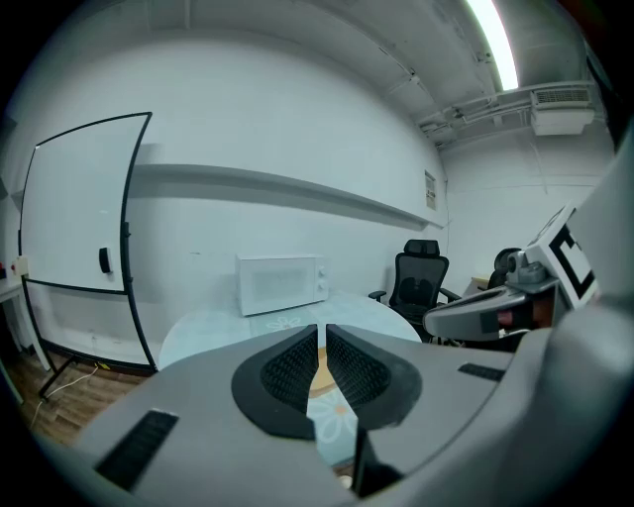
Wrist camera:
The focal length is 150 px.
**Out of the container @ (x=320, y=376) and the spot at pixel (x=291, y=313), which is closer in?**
container @ (x=320, y=376)

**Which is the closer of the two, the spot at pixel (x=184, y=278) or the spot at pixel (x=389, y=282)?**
spot at pixel (x=184, y=278)

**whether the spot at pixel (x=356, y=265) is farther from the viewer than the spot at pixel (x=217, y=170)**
yes

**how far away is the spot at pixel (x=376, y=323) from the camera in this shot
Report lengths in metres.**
0.582

